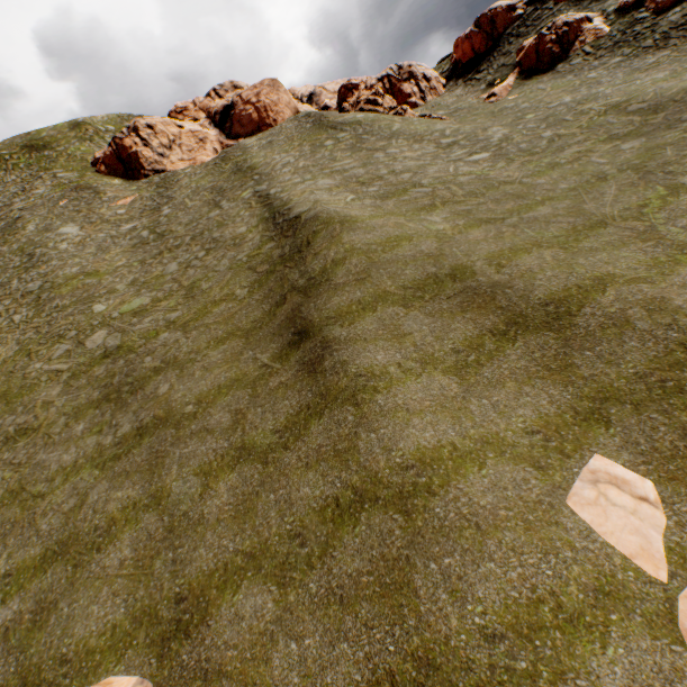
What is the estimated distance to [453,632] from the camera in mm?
5884

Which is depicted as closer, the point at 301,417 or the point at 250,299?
the point at 301,417

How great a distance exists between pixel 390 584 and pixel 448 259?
11.1m

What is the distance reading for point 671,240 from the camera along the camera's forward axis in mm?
11636

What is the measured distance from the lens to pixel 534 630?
5619mm

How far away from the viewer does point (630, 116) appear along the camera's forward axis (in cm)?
1939

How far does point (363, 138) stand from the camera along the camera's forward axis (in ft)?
98.3

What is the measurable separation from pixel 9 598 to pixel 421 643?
11.7m

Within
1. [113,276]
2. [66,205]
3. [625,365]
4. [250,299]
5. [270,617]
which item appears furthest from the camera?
[66,205]

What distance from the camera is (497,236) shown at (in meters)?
14.5

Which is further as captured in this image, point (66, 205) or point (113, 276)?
point (66, 205)

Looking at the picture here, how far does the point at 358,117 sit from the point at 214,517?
35.8 metres

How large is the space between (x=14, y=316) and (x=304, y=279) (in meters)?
20.4

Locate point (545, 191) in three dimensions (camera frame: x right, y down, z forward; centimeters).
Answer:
(941, -704, 1670)

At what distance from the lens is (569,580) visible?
19.6 feet

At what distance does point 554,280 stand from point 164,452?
45.6 feet

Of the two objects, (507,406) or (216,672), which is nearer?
(216,672)

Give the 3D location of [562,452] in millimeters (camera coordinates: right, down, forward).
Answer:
(4852, 2412, 7863)

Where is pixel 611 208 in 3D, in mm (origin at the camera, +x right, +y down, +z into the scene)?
(10452, -5262, 13994)

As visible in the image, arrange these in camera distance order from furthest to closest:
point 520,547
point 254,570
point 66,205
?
point 66,205 → point 254,570 → point 520,547

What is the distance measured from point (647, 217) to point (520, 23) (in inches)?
1581

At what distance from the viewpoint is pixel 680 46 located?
77.1 feet

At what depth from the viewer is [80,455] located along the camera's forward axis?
13550mm
